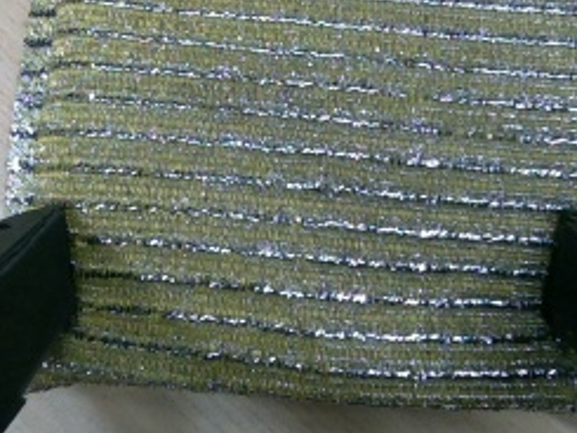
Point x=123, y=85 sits 3 in from the camera.
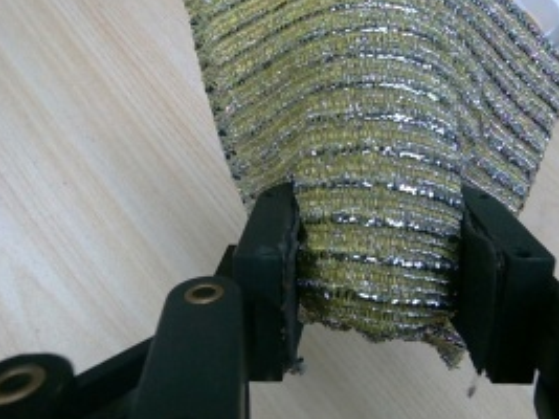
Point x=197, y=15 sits 4 in from the camera.
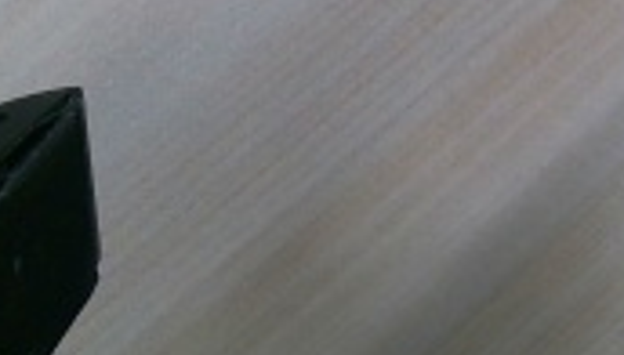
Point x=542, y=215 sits 5 in from the camera.
